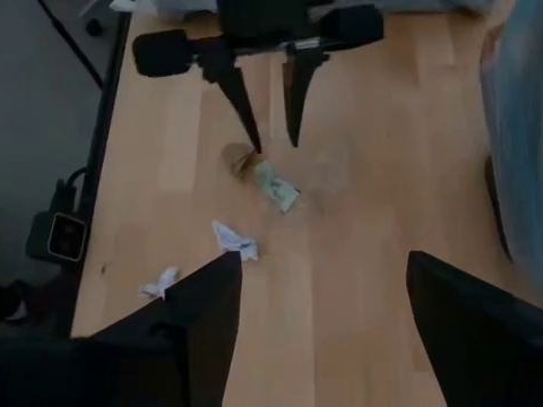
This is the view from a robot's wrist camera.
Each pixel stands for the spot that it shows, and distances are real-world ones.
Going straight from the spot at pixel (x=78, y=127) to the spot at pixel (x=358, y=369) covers 136.7 cm.
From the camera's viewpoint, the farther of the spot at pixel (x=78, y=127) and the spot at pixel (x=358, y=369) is the spot at pixel (x=78, y=127).
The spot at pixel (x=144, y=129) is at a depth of 45.3 cm.
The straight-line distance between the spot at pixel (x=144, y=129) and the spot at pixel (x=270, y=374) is 31.5 cm.
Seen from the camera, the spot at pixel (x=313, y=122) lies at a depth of 41.3 cm.
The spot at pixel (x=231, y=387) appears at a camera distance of 33.1 cm.
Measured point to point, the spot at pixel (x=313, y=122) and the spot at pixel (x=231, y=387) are 28.3 cm apart.
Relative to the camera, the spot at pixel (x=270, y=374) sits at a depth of 32.8 cm.
